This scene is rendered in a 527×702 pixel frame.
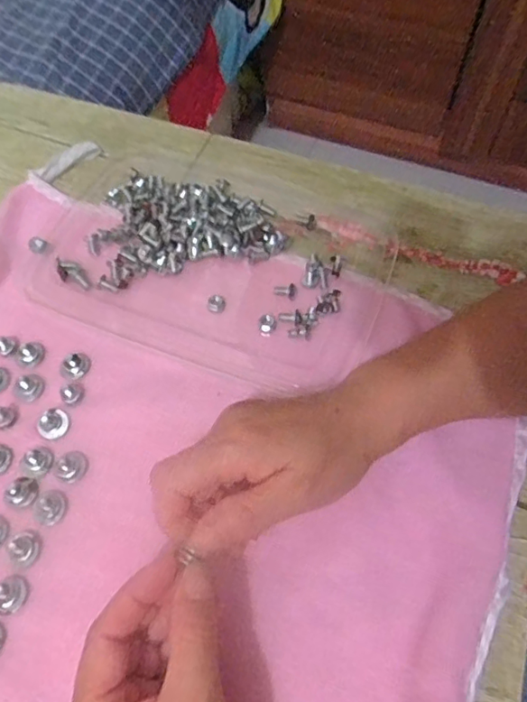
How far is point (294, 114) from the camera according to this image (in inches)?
79.20

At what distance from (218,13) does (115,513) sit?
1.107m

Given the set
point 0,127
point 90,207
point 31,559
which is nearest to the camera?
point 31,559

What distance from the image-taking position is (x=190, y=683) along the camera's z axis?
0.685 ft

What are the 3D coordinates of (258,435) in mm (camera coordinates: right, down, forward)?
(-2, 38, 241)

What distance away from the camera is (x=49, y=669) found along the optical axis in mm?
261

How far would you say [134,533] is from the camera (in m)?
0.290

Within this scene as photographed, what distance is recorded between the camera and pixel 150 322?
353 mm

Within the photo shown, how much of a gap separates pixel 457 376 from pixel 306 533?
0.405 feet

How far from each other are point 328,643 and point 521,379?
17.9cm

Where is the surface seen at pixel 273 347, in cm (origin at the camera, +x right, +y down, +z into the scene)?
(0.7, -0.2, 34.2)

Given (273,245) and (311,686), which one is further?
(273,245)

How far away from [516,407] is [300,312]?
141mm

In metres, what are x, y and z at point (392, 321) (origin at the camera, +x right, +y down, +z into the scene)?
(0.085, -0.019, 0.355)

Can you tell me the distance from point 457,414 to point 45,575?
9.32 inches

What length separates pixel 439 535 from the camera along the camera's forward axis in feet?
0.927

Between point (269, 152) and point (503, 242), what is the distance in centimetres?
19.7

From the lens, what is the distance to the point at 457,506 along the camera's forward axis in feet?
0.956

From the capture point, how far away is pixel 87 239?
382mm

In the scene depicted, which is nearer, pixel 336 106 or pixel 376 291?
pixel 376 291

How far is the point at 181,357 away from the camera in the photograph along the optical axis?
0.339m

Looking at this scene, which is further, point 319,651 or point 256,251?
point 256,251

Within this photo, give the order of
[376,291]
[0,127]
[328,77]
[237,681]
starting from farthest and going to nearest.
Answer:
1. [328,77]
2. [0,127]
3. [376,291]
4. [237,681]
